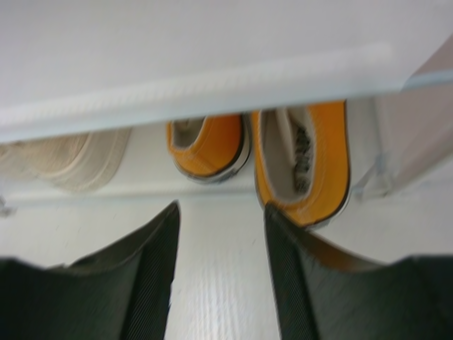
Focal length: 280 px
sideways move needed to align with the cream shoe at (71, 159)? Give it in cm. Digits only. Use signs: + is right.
-12.8
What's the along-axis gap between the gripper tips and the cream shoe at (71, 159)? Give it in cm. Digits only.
7.9
